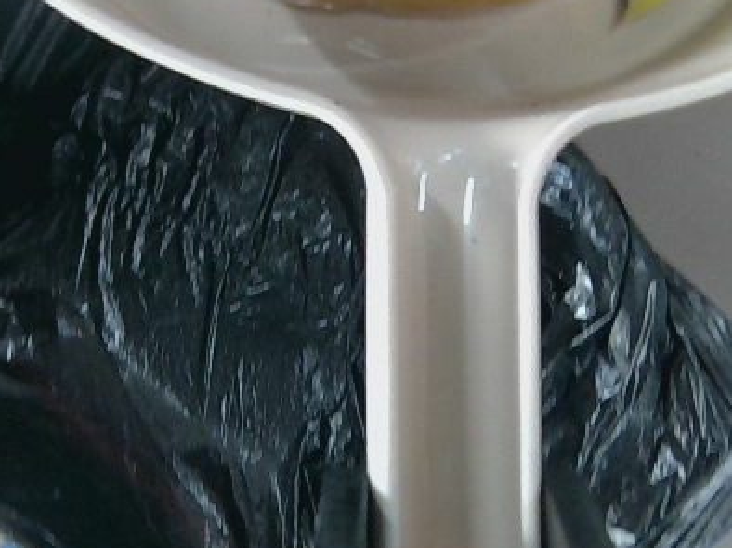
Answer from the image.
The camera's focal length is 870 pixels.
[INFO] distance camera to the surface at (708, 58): 17.2 cm
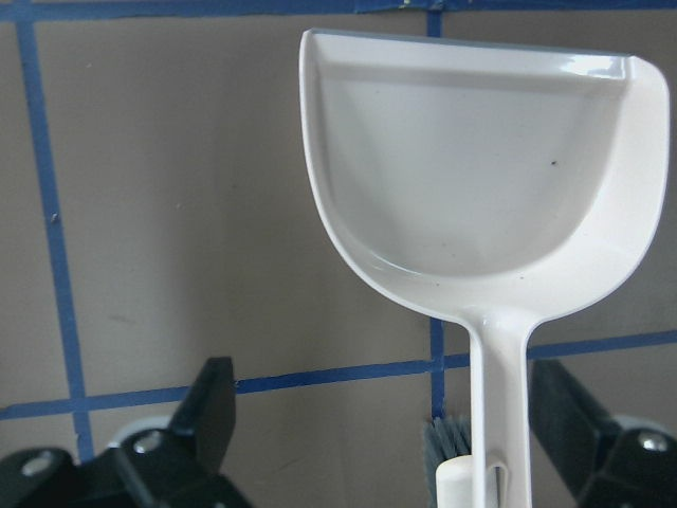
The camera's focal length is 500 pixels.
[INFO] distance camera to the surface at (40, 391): 31.5 cm
